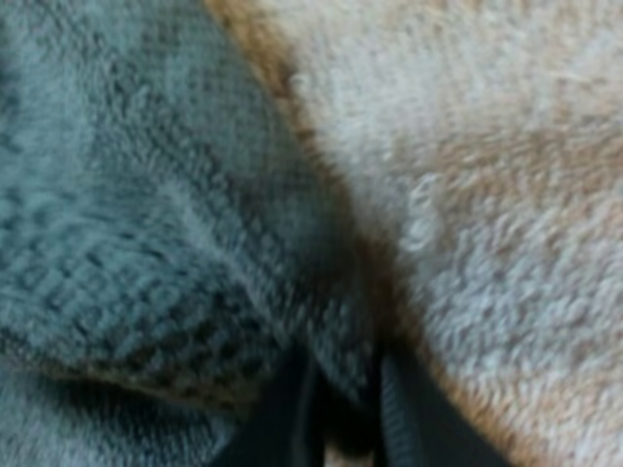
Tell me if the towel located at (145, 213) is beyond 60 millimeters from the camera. Yes
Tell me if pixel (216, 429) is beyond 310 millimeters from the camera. No
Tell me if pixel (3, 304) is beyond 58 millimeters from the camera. Yes
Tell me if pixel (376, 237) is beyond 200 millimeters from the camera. No
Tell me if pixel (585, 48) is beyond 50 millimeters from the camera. Yes
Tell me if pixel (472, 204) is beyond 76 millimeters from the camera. Yes
